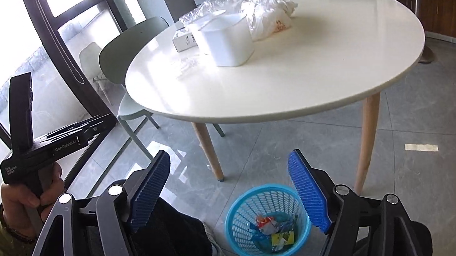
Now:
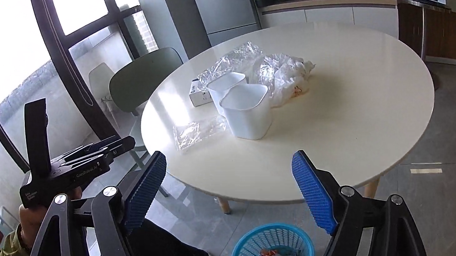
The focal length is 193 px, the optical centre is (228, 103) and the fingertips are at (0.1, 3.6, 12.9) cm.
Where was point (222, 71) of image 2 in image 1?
[204, 13]
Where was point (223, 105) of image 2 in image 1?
[202, 30]
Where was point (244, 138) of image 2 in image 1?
[226, 66]
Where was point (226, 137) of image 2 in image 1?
[208, 67]
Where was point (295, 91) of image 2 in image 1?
[278, 26]
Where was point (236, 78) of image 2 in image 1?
[217, 14]
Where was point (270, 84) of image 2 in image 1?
[251, 19]
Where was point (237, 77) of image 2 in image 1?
[218, 13]
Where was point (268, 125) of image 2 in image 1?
[249, 52]
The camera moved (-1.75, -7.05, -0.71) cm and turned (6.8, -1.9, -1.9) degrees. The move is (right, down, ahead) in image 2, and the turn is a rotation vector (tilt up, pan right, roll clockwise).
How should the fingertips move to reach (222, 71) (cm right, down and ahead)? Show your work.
In image 1: (204, 13)
Lens distortion: too large to triangulate
Estimated depth ≈ 36.4 cm
Right of the camera = (x - centre x) × depth / focal length = (222 - 228) × 36.4 / 193 = -1.1 cm
Down from the camera = (y - centre y) × depth / focal length = (71 - 103) × 36.4 / 193 = -6.0 cm
Offset = (right, down, depth) - fingertips = (-1.1, -6.0, 36.4) - (0.1, 3.6, 12.9) = (-1.2, -9.6, 23.5) cm
Would closing now pinch that exact spot? no
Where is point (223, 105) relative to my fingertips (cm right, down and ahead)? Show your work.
In image 1: (202, 30)
Lens distortion: small
With the camera's turn undone = (202, 30) rotated by (-6.8, 1.9, 1.9) degrees = (211, 55)
Parallax in y = 55 - 105 = -50 px
Pixels from centre = 55 - 103 = -48 px
Depth = (focal length × move down - pixels from centre × move ahead) / parallax = (193 × (-7.05) - (-48) × (-0.71)) / (-50) = (-1360.65 - 34.08) / (-50) = -1394.73 / (-50) = 27.9 cm
Right of the camera = (x - centre x) × depth / focal length = (223 - 228) × 27.9 / 193 = -0.7 cm
Down from the camera = (y - centre y) × depth / focal length = (105 - 103) × 27.9 / 193 = 0.3 cm
Offset = (right, down, depth) - fingertips = (-0.7, 0.3, 27.9) - (0.1, 3.6, 12.9) = (-0.8, -3.3, 15.0) cm
Would closing now pinch that exact spot? no
